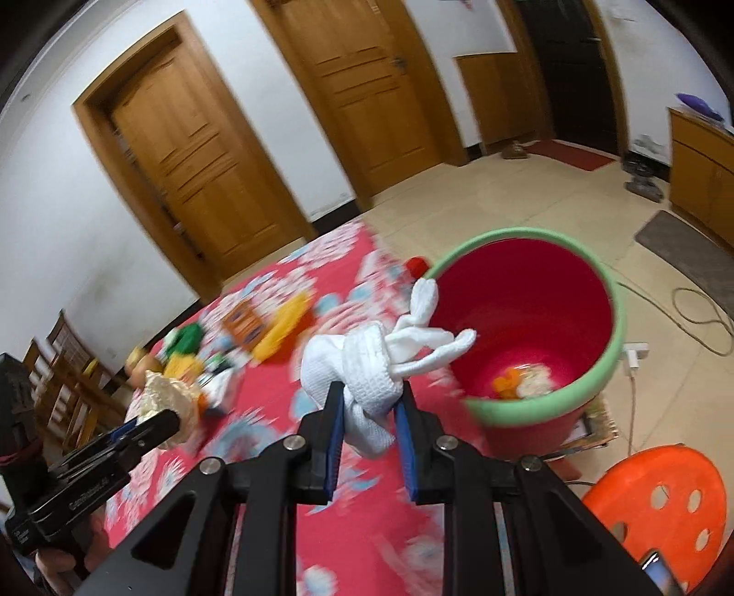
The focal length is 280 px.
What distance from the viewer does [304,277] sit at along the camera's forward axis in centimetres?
40.4

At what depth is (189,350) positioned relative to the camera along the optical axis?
384 millimetres

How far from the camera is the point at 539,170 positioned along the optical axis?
4.751ft

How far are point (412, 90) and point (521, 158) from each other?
0.997 m

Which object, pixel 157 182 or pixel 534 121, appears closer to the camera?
pixel 157 182

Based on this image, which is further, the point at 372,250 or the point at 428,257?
the point at 428,257

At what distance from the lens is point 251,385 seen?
286 mm

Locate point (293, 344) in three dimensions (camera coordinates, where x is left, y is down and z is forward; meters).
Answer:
(0.083, 0.029, 0.304)

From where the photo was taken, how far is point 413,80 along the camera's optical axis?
5.120 feet

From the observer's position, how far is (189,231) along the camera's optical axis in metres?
1.817

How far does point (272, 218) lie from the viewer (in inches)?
74.78

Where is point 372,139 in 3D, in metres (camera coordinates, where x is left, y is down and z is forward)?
(-0.031, -1.340, 1.805)

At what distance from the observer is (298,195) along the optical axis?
1.691 m

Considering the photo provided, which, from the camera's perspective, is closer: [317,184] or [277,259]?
[317,184]

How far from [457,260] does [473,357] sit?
177 mm

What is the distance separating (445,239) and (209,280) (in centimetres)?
172.4

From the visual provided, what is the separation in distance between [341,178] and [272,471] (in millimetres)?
1930

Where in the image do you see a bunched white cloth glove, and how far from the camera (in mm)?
[367, 367], 108 mm

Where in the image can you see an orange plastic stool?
[661, 509]
